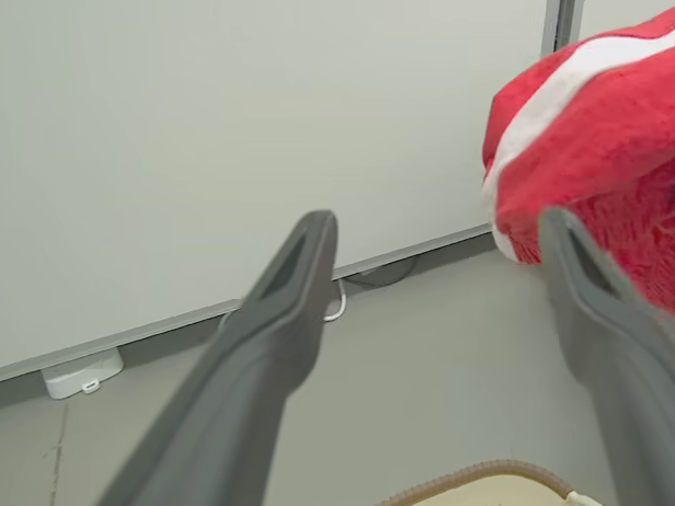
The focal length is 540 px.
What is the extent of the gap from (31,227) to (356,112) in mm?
406

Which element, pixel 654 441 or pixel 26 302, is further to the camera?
pixel 26 302

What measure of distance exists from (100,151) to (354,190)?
0.323m

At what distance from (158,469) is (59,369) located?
83.6 cm

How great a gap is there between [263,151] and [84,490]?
44.4cm

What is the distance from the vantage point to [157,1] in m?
0.590

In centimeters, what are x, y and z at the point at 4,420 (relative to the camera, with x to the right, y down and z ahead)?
(-42.4, 21.3, 80.9)

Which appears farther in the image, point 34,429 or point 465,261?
point 465,261

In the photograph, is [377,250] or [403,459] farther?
[377,250]

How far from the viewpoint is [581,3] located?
0.734 metres

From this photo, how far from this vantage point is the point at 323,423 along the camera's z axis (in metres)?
0.737

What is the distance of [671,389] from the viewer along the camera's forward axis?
0.191 ft

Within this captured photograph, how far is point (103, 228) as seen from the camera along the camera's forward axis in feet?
2.346

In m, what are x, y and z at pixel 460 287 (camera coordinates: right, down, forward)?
(0.214, 0.061, 0.921)

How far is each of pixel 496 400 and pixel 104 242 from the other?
0.542 m

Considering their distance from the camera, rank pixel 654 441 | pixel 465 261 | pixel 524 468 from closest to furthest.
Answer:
pixel 654 441, pixel 524 468, pixel 465 261

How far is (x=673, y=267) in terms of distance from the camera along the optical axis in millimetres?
194

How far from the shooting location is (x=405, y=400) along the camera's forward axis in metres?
0.749

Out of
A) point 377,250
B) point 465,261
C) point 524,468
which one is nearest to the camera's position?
point 524,468

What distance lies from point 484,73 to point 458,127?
0.300ft

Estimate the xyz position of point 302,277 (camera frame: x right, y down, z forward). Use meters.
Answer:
(-0.005, 0.004, 0.089)

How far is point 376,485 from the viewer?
65.7 centimetres

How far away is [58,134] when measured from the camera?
63.8 centimetres
